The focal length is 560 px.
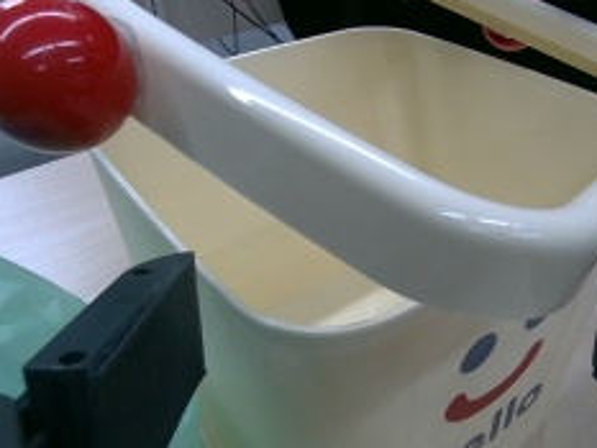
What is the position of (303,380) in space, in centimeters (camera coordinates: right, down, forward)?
(0.1, 3.6, 12.8)

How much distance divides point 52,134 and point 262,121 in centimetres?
4.3

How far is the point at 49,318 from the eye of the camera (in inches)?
5.93

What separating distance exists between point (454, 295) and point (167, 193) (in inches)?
6.90

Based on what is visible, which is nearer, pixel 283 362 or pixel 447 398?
pixel 283 362

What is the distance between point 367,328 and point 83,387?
6.4 centimetres

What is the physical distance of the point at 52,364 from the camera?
0.219ft

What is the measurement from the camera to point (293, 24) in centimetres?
158.7

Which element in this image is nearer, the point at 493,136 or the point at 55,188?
the point at 493,136

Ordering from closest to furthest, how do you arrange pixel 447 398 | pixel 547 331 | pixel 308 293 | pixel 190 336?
pixel 190 336, pixel 447 398, pixel 547 331, pixel 308 293

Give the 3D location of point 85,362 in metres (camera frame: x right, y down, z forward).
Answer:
(-0.024, 0.016, 0.067)

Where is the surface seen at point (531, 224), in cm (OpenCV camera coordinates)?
(4.3, 0.0, 9.8)

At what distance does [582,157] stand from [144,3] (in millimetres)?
1579

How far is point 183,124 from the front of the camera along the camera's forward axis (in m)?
0.125

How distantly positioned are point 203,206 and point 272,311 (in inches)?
3.39

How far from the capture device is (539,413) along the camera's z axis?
0.226m

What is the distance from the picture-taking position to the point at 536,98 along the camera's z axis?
0.688ft

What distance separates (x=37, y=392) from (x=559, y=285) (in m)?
0.076

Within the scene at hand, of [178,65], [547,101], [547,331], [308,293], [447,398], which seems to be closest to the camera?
[178,65]

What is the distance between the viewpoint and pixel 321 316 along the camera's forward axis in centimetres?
31.7

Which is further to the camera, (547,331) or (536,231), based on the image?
(547,331)

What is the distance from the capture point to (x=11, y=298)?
147 millimetres

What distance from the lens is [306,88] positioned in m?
0.258
